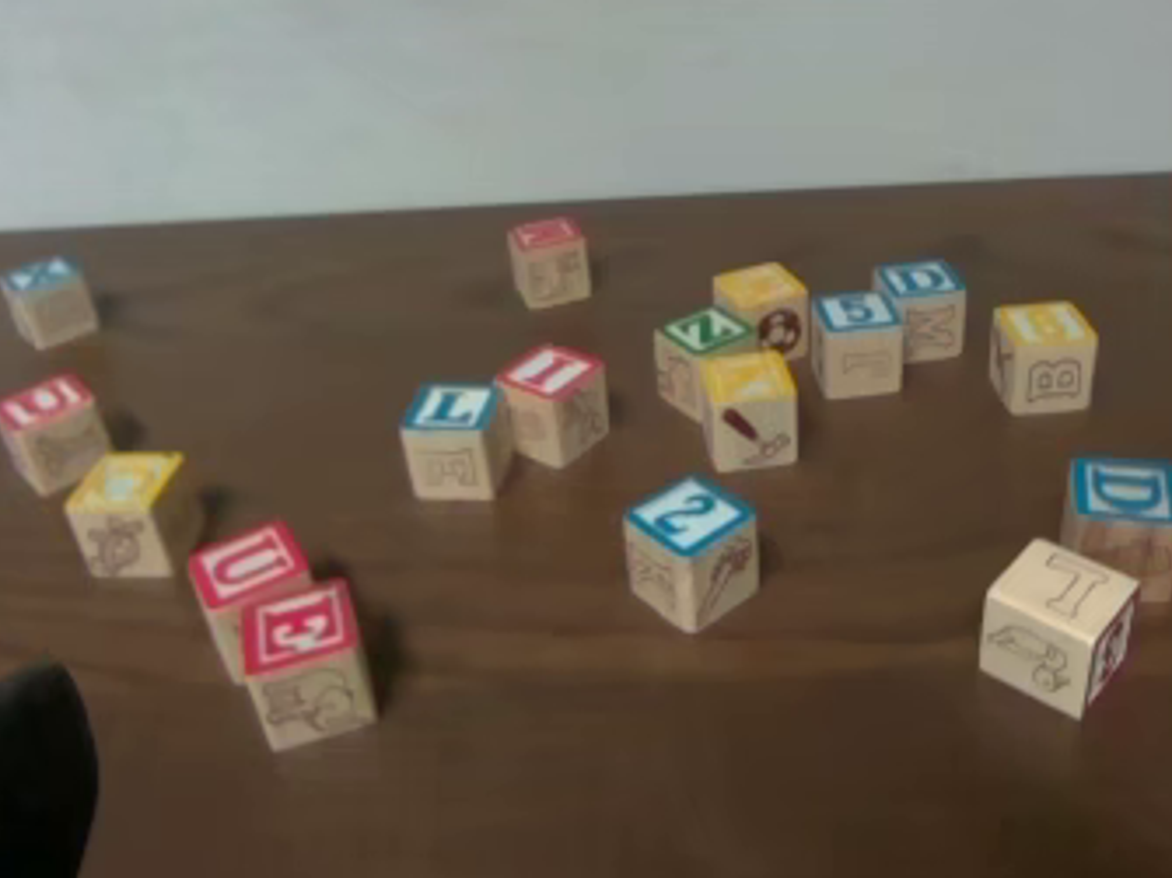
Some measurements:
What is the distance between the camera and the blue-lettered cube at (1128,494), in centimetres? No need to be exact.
It's about 33 centimetres away.
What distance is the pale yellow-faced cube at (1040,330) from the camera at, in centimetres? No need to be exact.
42 centimetres, roughly.
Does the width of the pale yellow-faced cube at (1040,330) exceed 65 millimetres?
nope
